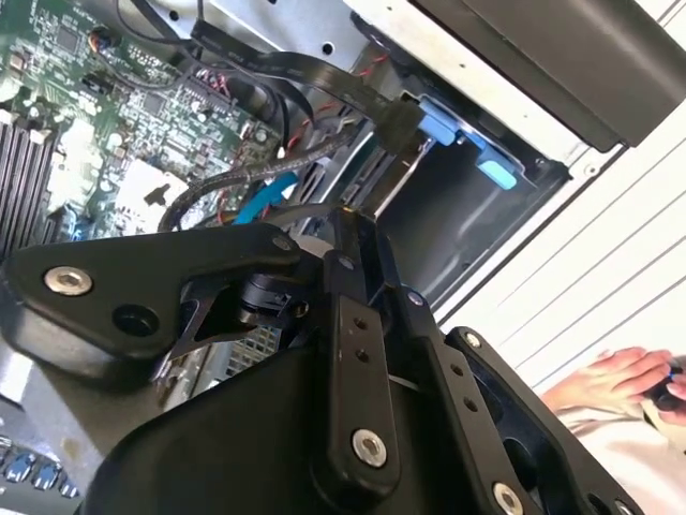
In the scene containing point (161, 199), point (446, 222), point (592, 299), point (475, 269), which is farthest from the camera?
point (592, 299)

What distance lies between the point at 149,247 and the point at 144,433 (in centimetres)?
3.9

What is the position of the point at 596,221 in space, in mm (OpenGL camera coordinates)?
(207, 28, -342)

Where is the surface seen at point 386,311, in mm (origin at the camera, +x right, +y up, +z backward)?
(13, -16, -123)

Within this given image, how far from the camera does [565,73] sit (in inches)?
5.16

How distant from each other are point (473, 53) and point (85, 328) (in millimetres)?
127

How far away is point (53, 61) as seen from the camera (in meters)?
0.274

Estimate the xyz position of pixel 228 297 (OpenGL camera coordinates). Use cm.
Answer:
(-2.8, -1.0, -10.4)

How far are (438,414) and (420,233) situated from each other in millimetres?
168

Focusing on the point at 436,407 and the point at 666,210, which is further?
the point at 666,210

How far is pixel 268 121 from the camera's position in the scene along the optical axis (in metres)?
0.294

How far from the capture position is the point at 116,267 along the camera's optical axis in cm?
7.7

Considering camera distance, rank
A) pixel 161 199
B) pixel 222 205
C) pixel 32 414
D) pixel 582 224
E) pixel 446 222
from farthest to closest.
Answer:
1. pixel 582 224
2. pixel 161 199
3. pixel 222 205
4. pixel 446 222
5. pixel 32 414

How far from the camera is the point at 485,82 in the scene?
5.27 inches

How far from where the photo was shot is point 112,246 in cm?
8.1

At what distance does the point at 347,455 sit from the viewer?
6.3 centimetres

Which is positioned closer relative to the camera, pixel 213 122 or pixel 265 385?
pixel 265 385

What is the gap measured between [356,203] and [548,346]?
1.113 ft

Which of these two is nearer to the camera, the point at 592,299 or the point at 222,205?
the point at 222,205

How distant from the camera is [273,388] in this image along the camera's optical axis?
77mm

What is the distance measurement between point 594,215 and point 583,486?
312mm

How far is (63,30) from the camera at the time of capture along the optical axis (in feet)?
0.866

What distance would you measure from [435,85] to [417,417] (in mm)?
115
